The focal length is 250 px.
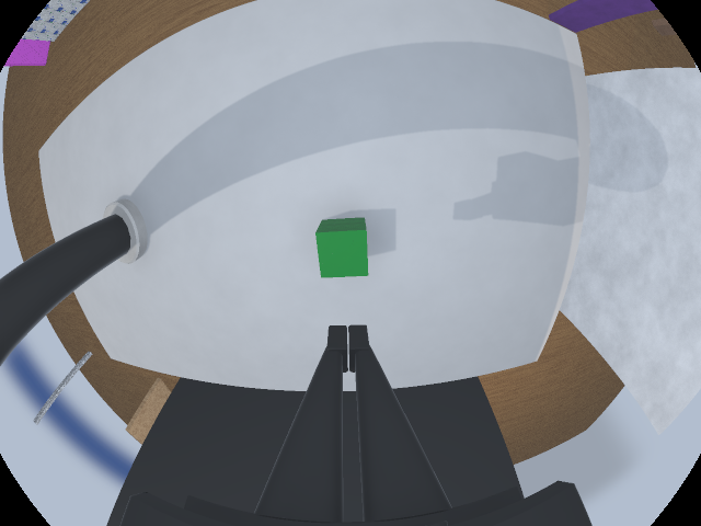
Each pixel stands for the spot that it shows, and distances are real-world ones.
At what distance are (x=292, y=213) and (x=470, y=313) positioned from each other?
247mm

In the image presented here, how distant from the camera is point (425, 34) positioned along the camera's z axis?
160mm

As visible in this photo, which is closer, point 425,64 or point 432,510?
point 432,510

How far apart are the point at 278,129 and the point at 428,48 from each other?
0.552 ft

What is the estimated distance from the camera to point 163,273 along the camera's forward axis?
0.902 feet

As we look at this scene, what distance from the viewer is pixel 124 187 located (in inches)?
8.79

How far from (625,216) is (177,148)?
27.37 inches

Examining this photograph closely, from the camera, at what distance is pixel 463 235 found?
0.247 m

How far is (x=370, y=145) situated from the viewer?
0.213m

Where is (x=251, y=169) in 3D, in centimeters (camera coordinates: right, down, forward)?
(-9.9, -9.3, 22.2)

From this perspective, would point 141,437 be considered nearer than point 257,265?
No

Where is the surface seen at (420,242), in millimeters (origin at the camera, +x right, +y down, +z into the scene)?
(73, -21, 252)

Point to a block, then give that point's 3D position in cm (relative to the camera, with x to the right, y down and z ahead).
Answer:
(342,248), at (-0.7, -1.3, 21.1)

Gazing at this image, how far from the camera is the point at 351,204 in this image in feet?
0.778

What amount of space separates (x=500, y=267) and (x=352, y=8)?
1.081ft

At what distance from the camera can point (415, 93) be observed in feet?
0.621

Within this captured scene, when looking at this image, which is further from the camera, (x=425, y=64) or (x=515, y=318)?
(x=515, y=318)

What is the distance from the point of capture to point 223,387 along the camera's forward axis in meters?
0.647
